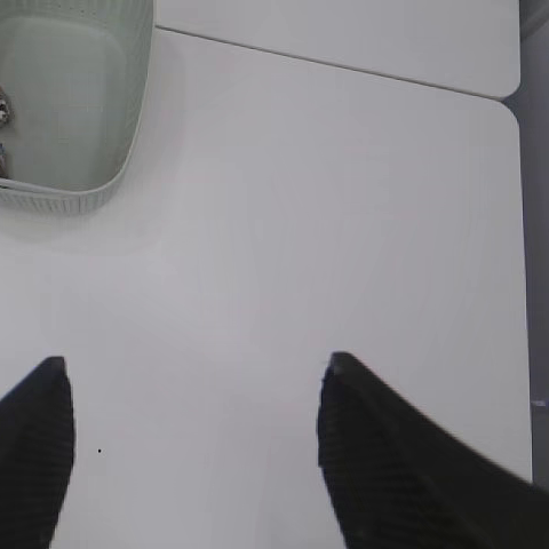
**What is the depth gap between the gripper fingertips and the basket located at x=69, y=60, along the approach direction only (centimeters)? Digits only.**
42.7

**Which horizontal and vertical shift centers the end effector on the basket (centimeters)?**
10.2 to the left; 2.2 up

